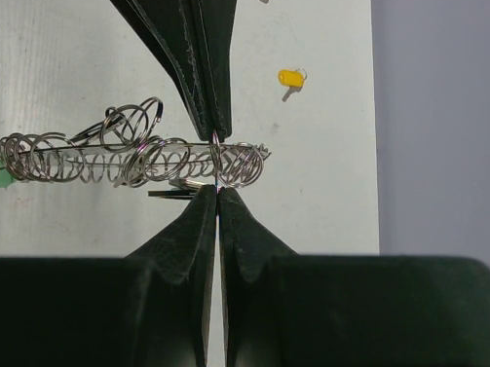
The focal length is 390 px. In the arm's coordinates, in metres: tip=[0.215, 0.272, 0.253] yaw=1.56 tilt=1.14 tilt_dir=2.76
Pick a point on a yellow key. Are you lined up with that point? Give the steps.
Yellow key: pixel (290, 78)
Where the gripper would land if lowered vertically: (48, 198)
Error right in the image ≈ 0.327 m
Error up in the image ≈ 0.181 m
Image right, in the arm's axes = (cos(yaw), sin(yaw)) = (cos(1.56), sin(1.56)) = (0.011, 1.000)
Image up, in the arm's axes = (-sin(yaw), cos(yaw)) = (-1.000, 0.011)
Move = error right * image right + error up * image up = 0.327 * (0.011, 1.000) + 0.181 * (-1.000, 0.011) = (-0.177, 0.329) m
Target = tip + move = (0.215, 0.272) + (-0.177, 0.329) = (0.038, 0.601) m
Distance to move = sqrt((-0.177)^2 + 0.329^2) = 0.374 m
Lined up (within 0.02 m)? 0.374 >= 0.02, so no
